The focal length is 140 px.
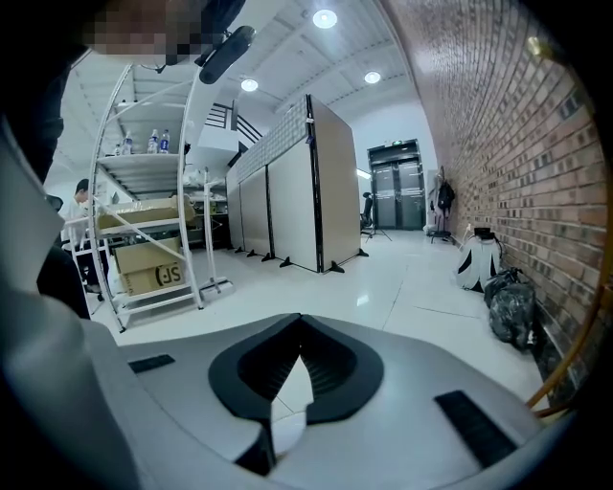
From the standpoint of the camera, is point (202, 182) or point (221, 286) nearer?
point (221, 286)

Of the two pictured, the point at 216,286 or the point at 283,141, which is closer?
the point at 216,286

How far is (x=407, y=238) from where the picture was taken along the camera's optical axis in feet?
9.412

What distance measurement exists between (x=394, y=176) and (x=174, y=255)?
6047 millimetres

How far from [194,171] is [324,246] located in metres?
3.983

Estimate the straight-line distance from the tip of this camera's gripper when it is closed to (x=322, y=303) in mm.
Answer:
825

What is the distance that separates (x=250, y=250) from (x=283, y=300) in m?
1.703

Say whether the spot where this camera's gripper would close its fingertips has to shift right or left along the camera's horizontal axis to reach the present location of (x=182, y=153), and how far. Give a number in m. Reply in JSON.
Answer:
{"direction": "left", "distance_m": 0.735}

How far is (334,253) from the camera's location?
1419 mm

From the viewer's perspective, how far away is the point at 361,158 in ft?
16.453

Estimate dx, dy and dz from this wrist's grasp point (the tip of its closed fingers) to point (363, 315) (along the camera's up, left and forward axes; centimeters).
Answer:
(-34.8, -33.2, 59.2)

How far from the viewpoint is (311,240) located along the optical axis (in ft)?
4.354

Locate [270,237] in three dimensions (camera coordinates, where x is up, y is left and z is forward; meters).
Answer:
(0.052, 0.450, 1.932)

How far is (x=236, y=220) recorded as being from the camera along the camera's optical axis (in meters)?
2.725

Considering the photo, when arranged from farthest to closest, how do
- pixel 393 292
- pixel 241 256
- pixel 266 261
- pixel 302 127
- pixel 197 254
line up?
pixel 197 254
pixel 241 256
pixel 266 261
pixel 302 127
pixel 393 292

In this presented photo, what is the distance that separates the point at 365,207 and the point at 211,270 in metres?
3.520

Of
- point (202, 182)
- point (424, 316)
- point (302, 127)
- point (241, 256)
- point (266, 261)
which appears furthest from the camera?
point (202, 182)

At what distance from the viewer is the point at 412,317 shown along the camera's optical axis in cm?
60.0

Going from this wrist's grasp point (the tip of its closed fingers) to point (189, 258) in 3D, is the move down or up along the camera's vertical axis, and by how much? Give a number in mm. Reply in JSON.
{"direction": "down", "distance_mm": 51}

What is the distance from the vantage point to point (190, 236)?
3276 millimetres

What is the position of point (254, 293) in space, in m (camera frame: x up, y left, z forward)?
(-0.392, 0.372, 1.022)

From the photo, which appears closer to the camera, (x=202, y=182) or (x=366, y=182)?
(x=202, y=182)

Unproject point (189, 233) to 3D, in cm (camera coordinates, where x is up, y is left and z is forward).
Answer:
(20.4, 305.6, 325.5)

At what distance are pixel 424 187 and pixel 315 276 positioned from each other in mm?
5108

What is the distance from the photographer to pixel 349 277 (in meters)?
1.218

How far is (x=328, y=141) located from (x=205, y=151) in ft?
10.459

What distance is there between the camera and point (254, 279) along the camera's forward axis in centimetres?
128.8
